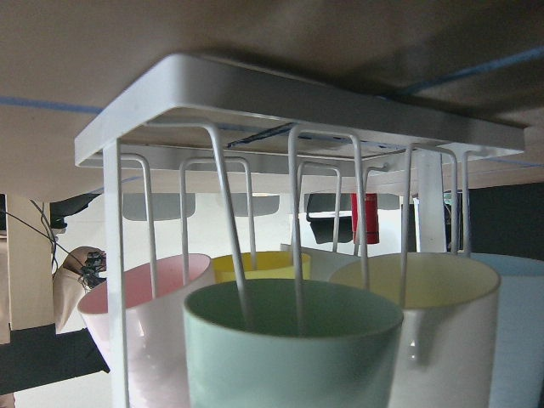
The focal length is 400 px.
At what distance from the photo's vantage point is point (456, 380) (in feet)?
0.522

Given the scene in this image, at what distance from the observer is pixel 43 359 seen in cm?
101.6

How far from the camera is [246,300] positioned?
0.480ft

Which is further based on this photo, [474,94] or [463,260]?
[463,260]

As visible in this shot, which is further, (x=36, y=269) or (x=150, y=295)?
(x=36, y=269)

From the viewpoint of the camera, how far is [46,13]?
0.085m

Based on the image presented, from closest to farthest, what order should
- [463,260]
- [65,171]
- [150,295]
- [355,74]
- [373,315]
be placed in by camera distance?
1. [355,74]
2. [373,315]
3. [463,260]
4. [150,295]
5. [65,171]

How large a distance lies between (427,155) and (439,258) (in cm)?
10.7

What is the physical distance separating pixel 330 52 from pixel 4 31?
0.082m

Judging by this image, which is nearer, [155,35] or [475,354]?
[155,35]

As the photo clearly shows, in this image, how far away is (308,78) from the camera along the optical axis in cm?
13.3

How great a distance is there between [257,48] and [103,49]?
41mm

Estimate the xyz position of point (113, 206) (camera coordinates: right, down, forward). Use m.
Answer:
(-0.061, 0.000, 0.152)

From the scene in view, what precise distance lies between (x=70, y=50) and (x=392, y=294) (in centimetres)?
18.2

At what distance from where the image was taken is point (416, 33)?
0.336 ft

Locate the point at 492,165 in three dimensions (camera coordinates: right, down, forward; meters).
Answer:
(0.243, -0.045, 0.435)

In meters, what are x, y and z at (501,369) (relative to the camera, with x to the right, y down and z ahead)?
(0.118, 0.084, 0.203)

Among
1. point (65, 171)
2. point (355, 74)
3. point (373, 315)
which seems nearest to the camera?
point (355, 74)

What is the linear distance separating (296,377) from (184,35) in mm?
92

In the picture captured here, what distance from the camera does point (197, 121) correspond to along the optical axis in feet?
0.450

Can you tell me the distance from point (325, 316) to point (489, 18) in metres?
0.121

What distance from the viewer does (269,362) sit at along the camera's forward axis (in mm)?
103

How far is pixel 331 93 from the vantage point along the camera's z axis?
14.1 cm
